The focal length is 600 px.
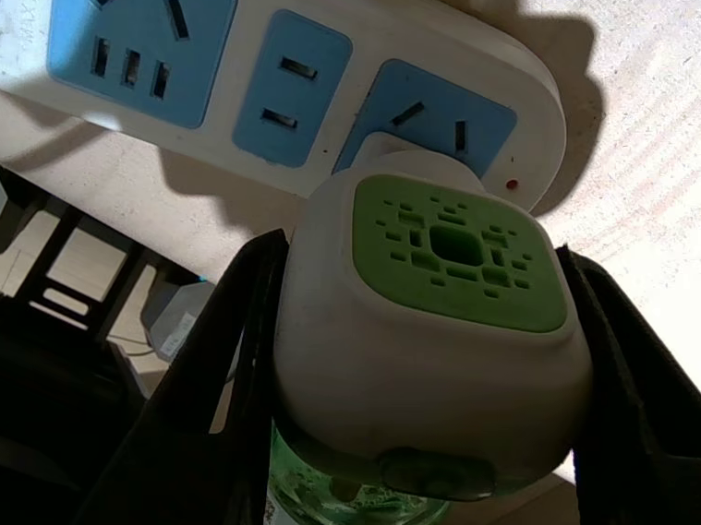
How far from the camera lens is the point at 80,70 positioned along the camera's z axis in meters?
0.141

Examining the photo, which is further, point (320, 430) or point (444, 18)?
point (444, 18)

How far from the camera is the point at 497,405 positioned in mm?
84

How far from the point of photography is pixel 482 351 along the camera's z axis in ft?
0.274

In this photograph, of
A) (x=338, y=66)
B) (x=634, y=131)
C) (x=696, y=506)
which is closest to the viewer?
(x=696, y=506)

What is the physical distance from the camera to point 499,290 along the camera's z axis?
9.1cm

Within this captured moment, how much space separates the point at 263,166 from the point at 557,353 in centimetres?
9.1

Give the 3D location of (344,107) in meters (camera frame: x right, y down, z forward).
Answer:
(-0.001, -0.036, 0.141)

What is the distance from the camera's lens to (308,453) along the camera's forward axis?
9.0cm

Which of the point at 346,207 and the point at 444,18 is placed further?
the point at 444,18

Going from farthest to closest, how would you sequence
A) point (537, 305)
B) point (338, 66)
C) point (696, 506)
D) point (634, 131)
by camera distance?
point (634, 131), point (338, 66), point (537, 305), point (696, 506)

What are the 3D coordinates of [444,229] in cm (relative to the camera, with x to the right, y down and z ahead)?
(1.6, -0.5, 9.9)

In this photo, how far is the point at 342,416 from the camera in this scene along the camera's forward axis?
0.277ft

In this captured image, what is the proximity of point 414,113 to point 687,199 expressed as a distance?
0.103 meters

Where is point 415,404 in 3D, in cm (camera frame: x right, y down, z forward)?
(0.9, 2.0, 8.3)

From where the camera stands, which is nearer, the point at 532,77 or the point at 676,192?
the point at 532,77

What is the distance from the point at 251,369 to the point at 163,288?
86.9 cm

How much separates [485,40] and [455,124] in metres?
0.022

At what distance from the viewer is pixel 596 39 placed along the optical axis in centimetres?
15.7

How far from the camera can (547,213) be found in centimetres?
18.9

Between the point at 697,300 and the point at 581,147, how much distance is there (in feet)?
0.265

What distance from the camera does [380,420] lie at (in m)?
0.084

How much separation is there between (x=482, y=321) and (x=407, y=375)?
0.046ft
